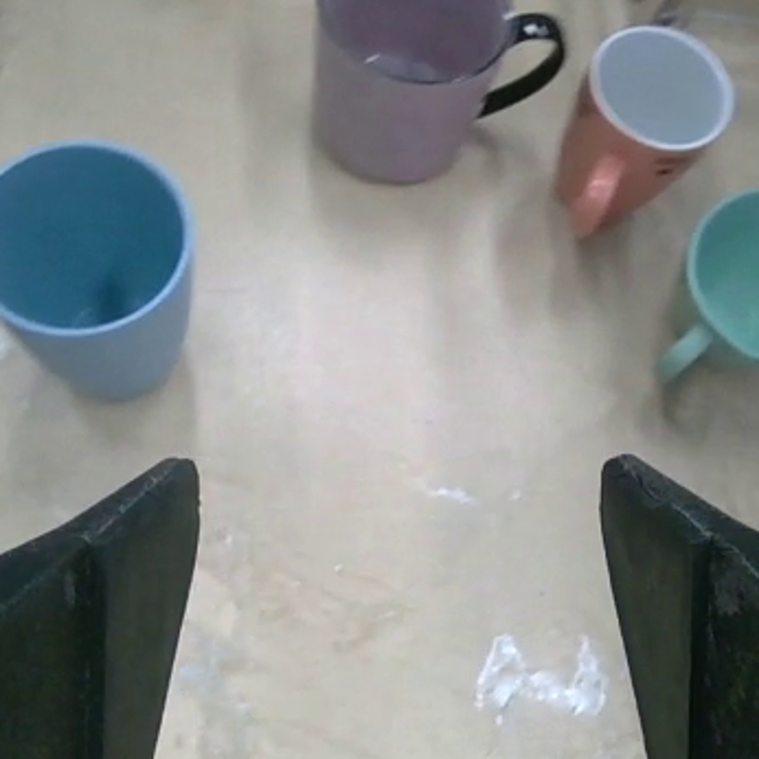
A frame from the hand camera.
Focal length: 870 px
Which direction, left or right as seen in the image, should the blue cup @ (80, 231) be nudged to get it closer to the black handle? right
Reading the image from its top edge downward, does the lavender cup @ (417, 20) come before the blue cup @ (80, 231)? yes
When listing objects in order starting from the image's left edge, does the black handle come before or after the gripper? after
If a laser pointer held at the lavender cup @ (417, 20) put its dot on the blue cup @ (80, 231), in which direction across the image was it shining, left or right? left
